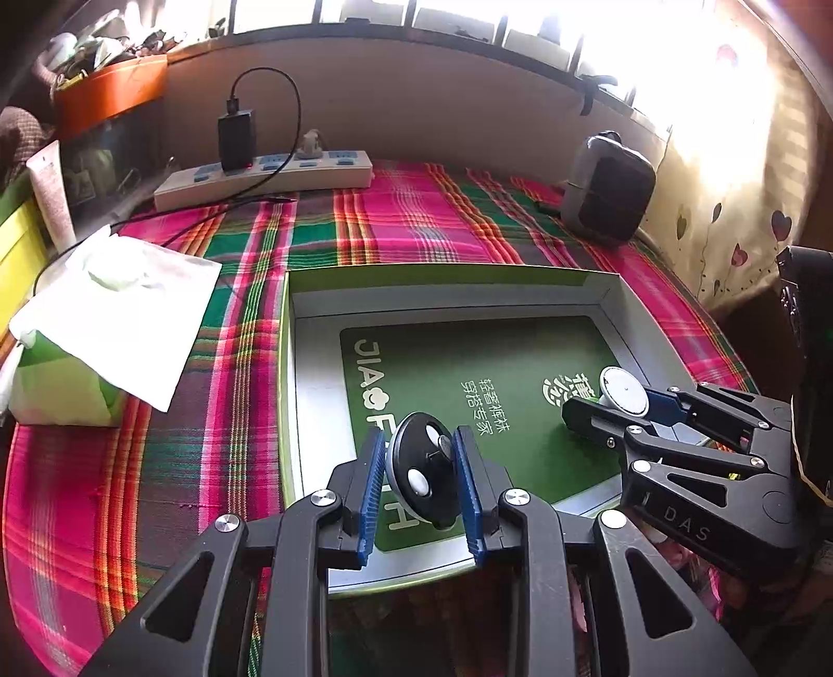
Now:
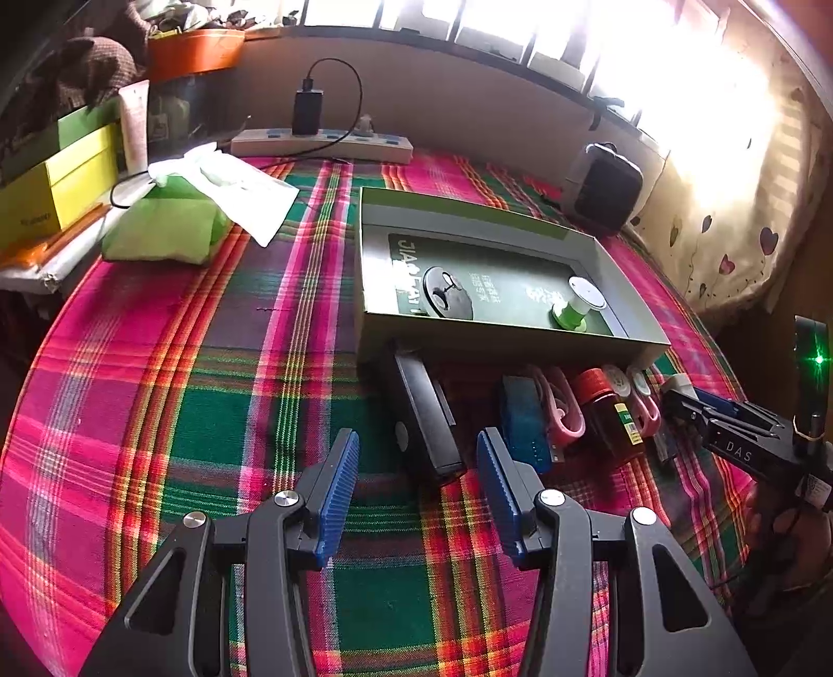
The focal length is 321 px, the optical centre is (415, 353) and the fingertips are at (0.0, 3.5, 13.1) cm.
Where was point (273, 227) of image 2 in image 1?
[180, 354]
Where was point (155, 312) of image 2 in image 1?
[81, 503]
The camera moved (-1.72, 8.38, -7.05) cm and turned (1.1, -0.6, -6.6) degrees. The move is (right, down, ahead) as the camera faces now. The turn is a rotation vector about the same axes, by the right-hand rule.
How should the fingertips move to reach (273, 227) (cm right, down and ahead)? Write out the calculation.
Match in image 1: (180, 354)
Lens distortion: too large to triangulate
Depth ≈ 21.1 cm
Right of the camera ≈ -10.7 cm
Down from the camera ≈ -9.5 cm
Offset = (right, down, depth) − fingertips = (-10.7, -9.5, 21.1) − (0.0, 3.5, 13.1) = (-10.7, -13.0, 8.0) cm
Between the fingers? no
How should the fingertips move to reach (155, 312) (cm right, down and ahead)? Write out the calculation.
Match in image 1: (81, 503)
Lens distortion: too large to triangulate
Depth ≈ 15.1 cm
Right of the camera ≈ -16.3 cm
Down from the camera ≈ -2.6 cm
Offset = (right, down, depth) − fingertips = (-16.3, -2.6, 15.1) − (0.0, 3.5, 13.1) = (-16.3, -6.1, 2.0) cm
Between the fingers? no
